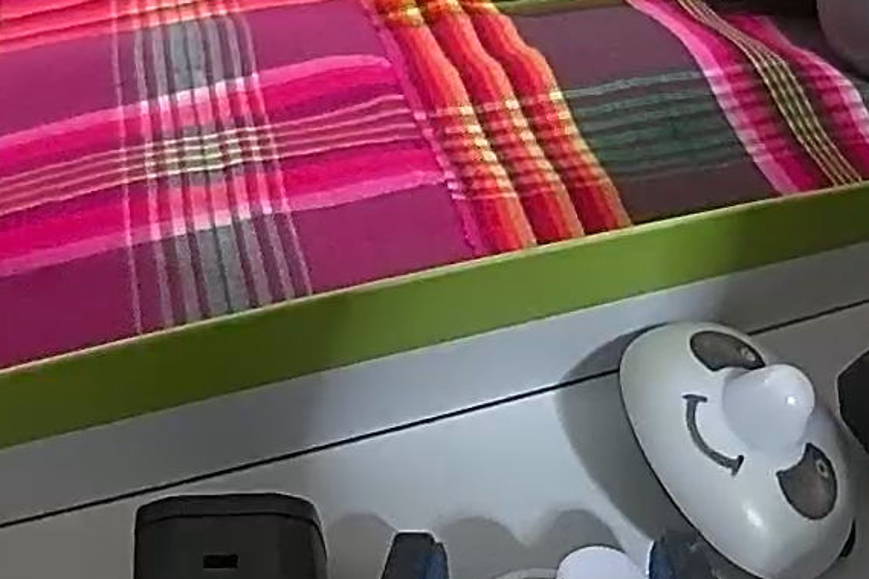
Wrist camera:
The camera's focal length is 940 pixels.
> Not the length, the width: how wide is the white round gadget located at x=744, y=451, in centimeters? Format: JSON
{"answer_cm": 2.5}
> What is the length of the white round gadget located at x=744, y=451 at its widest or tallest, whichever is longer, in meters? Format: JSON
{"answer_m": 0.043}
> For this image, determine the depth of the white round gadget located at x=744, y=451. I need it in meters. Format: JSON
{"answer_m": 0.128}
